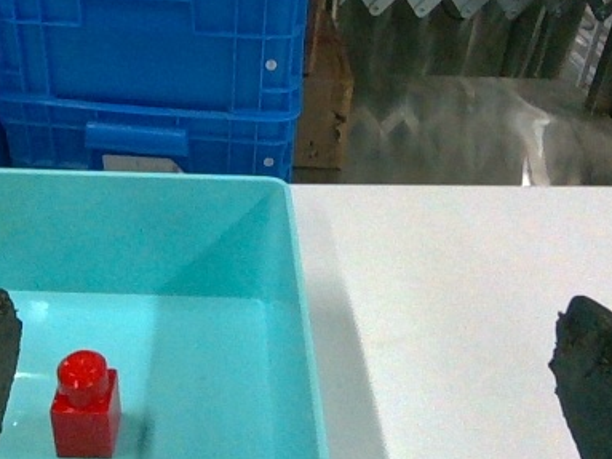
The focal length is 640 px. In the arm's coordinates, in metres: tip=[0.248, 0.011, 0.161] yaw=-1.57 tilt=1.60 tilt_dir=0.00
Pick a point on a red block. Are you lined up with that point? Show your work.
Red block: pixel (83, 408)
Spot straight below the gripper: below the image
Gap right in the image ≈ -0.081 m
Gap up in the image ≈ 0.149 m
Image right, in the arm's axes = (cos(yaw), sin(yaw)) = (cos(-1.57), sin(-1.57)) = (0.001, -1.000)
Image up, in the arm's axes = (-sin(yaw), cos(yaw)) = (1.000, 0.001)
Move = gap right * image right + gap up * image up = -0.081 * (0.001, -1.000) + 0.149 * (1.000, 0.001) = (0.149, 0.081) m
New position = tip + move = (0.248, 0.011) + (0.149, 0.081) = (0.397, 0.092) m
Length of the move = sqrt(0.149^2 + 0.081^2) = 0.170 m
Lined up (within 0.02 m)? 0.170 >= 0.02, so no
